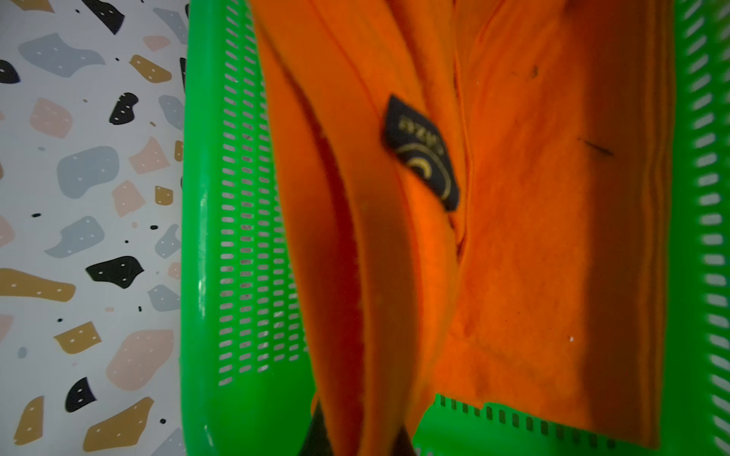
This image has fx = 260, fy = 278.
Q1. Could you estimate how far pixel (105, 410) is from the camera? Roughly is fine.
A1. 25 centimeters

Q2. Are the camera and pixel (127, 101) less than 60 centimeters apart? Write 1 for yes and 0 for no.
A2. 1

Q3. Work out whether pixel (100, 157) or pixel (607, 214) is the more distant one.
A3. pixel (100, 157)

